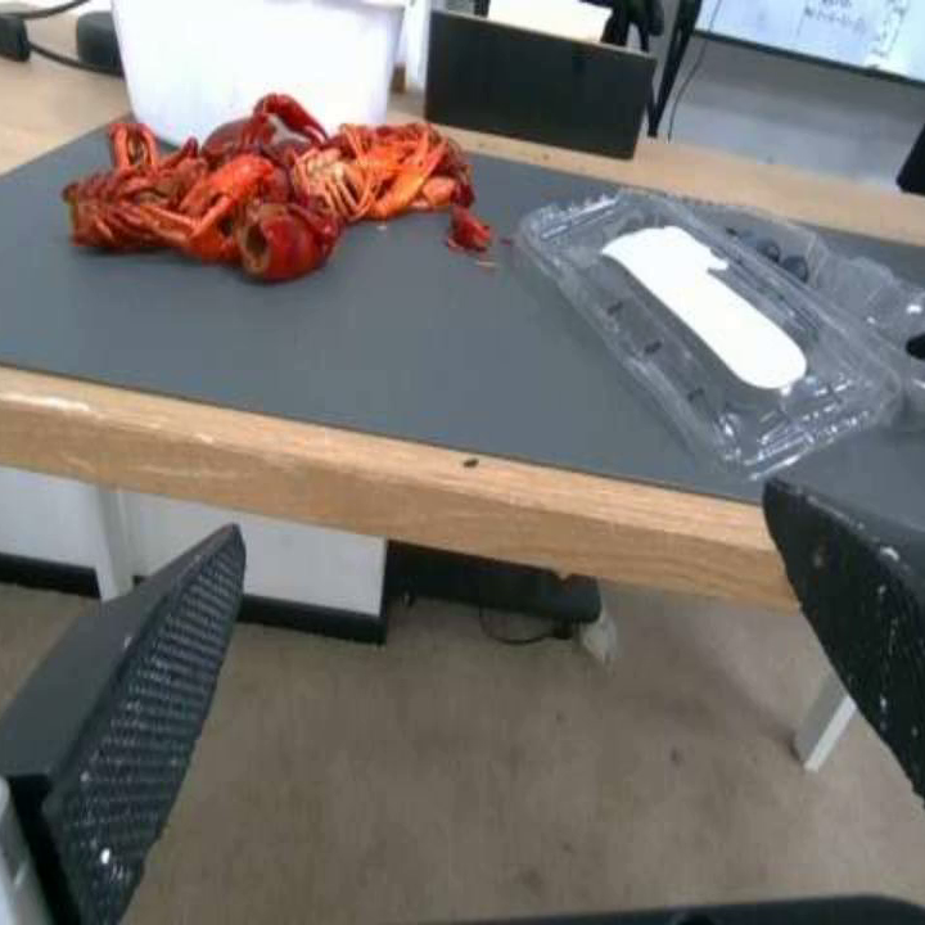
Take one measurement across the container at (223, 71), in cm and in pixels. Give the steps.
Actual size ≈ 18.3 cm
Edge pixels: (125, 71), (391, 71)
Size in the image = 391 - 125 = 266 px
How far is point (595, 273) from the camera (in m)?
0.338
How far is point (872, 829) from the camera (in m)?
1.085
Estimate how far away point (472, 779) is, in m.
1.028
